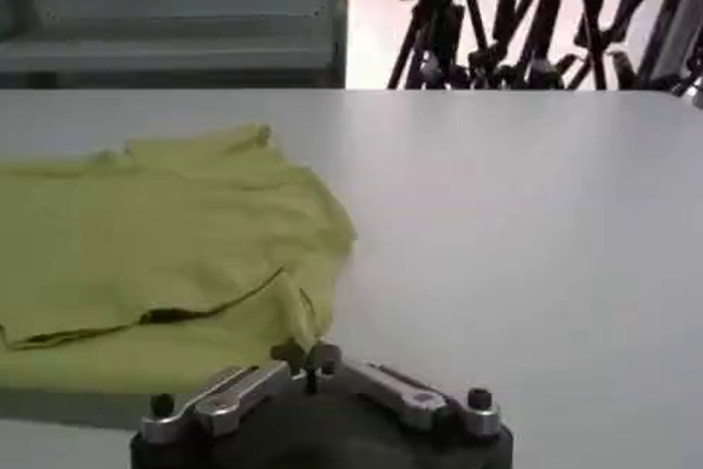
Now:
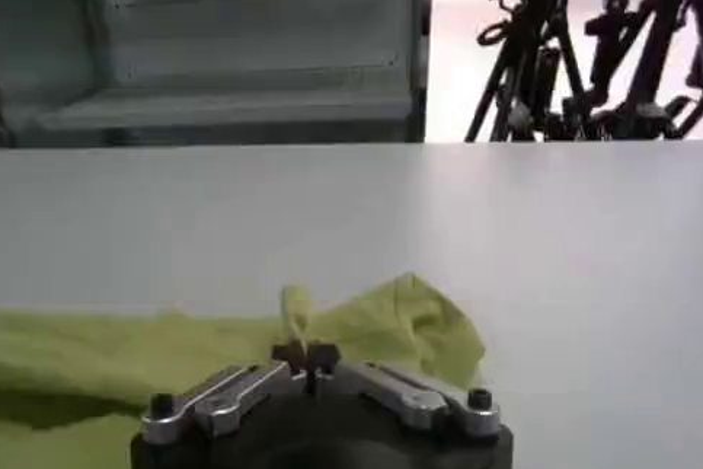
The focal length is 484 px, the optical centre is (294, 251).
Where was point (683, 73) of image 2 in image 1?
[571, 33]
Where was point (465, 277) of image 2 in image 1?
[343, 192]
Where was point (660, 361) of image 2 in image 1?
[466, 243]
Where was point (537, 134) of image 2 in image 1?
[447, 85]
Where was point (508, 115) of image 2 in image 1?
[421, 66]
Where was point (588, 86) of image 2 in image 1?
[491, 42]
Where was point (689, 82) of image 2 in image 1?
[576, 41]
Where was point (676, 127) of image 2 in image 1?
[565, 82]
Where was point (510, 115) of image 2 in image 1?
[423, 66]
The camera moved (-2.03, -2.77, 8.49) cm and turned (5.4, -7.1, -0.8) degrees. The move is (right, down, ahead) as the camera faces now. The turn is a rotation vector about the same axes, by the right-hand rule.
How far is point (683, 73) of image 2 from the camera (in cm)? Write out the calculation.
Match in image 1: (571, 33)
Lens distortion: small
With the camera's turn undone = (571, 33) rotated by (-5.4, 7.1, 0.8) degrees = (647, 75)
Disparity in x = 647 - 683 = -36 px
Pixels from centre = 647 - 294 = 353 px
Depth = (focal length * move right - pixels from centre * move ahead) / disparity = (484 * (-2.03) - 353 * 8.49) / (-36) = (-982.52 - 2996.97) / (-36) = -3979.49 / (-36) = 110.5 cm
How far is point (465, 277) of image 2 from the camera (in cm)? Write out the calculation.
Match in image 1: (343, 192)
Lens distortion: small
With the camera's turn undone = (343, 192) rotated by (-5.4, 7.1, 0.8) degrees = (405, 238)
Disparity in x = 405 - 465 = -60 px
Pixels from centre = 405 - 294 = 111 px
Depth = (focal length * move right - pixels from centre * move ahead) / disparity = (484 * (-2.03) - 111 * 8.49) / (-60) = (-982.52 - 942.39) / (-60) = -1924.91 / (-60) = 32.1 cm
